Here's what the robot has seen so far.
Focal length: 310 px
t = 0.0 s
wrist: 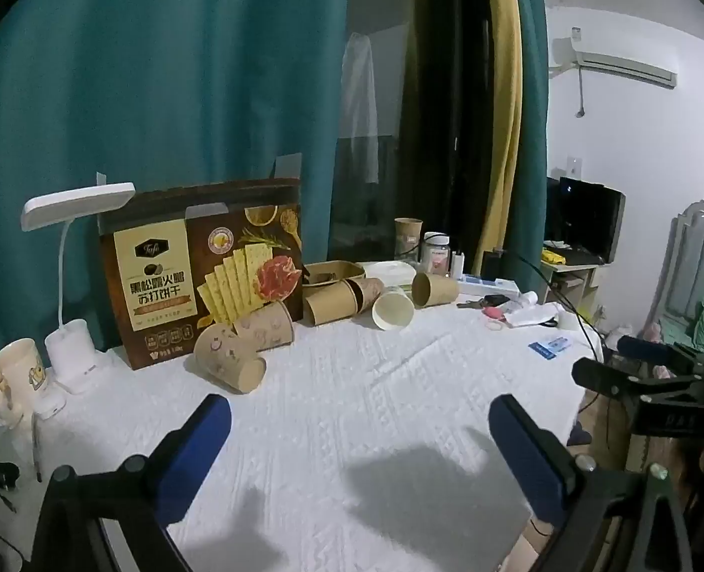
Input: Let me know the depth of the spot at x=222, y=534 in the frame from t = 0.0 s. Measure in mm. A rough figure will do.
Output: 185
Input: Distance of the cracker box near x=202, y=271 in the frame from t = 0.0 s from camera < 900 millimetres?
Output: Yes.
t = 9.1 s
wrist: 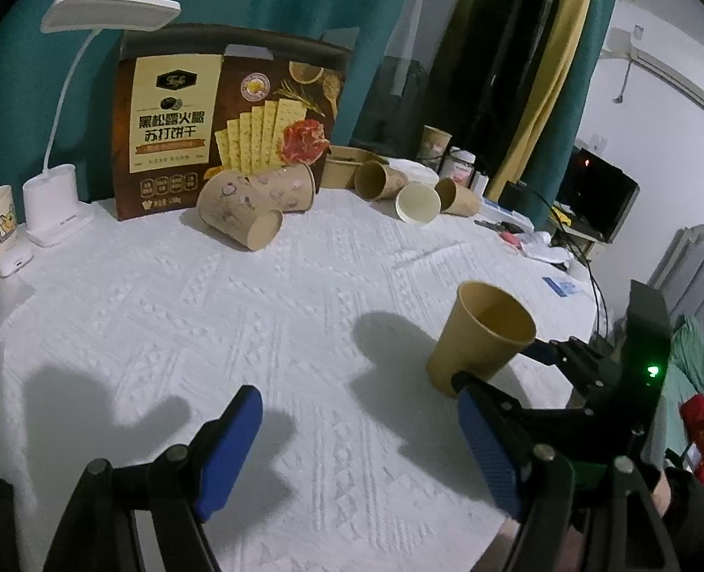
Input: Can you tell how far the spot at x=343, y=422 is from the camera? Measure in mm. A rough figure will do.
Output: 198
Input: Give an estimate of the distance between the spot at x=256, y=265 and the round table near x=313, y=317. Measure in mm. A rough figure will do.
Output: 92
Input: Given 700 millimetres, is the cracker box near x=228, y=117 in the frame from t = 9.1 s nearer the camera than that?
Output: Yes.
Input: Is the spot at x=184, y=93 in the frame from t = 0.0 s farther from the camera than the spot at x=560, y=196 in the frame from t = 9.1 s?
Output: No.
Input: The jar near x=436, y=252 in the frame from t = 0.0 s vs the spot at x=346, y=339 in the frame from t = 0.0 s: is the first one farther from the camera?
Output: Yes.
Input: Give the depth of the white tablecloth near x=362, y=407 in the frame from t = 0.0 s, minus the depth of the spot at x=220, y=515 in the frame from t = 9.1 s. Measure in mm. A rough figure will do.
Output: 242
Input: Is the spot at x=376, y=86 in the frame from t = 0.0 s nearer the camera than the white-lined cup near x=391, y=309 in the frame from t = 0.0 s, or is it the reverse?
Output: white-lined cup near x=391, y=309 in the frame from t = 0.0 s
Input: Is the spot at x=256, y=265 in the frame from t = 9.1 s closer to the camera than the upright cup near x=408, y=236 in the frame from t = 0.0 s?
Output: Yes.
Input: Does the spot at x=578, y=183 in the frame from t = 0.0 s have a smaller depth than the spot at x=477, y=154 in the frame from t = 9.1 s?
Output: No.
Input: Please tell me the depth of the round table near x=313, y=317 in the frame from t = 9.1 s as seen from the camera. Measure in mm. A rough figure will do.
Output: 275
